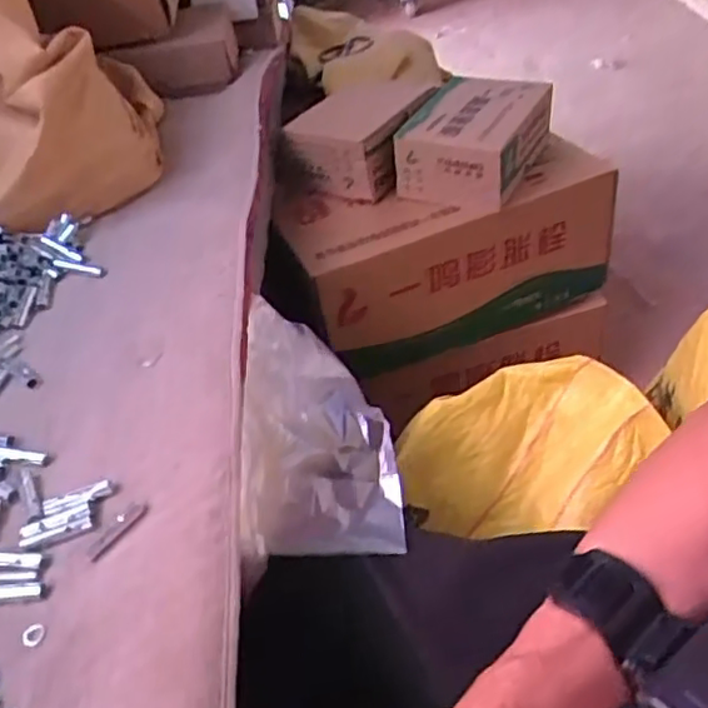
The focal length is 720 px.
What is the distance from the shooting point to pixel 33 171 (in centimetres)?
64.8

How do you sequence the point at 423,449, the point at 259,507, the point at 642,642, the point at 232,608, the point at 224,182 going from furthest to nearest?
the point at 224,182 > the point at 423,449 > the point at 259,507 > the point at 232,608 > the point at 642,642

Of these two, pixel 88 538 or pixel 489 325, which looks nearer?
pixel 88 538

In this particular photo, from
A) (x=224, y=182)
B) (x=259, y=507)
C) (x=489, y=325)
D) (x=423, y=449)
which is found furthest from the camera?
(x=489, y=325)

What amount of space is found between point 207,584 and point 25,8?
581 millimetres

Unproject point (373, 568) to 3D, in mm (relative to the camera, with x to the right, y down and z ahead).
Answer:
(14, 151, 508)

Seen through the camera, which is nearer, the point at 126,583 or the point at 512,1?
the point at 126,583

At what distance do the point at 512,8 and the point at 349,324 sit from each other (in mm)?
1763

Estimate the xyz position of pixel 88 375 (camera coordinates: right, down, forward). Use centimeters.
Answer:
(-20.7, 1.7, 56.1)

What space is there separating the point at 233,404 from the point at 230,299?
11.2 centimetres

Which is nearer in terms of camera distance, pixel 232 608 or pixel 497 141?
pixel 232 608

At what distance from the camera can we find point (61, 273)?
2.145 ft

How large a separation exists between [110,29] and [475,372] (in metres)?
0.639

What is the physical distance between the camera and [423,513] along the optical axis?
677mm

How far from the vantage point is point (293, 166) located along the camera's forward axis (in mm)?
832

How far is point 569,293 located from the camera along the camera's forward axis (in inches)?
35.24

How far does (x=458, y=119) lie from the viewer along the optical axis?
2.639ft

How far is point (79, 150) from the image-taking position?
2.242 feet

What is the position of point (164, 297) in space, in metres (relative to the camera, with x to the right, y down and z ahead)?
(-0.162, -0.049, 0.614)

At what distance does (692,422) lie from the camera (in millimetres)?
382

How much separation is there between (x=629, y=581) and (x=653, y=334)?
2.950ft

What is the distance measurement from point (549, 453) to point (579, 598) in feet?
1.069

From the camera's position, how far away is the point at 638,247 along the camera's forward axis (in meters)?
1.186
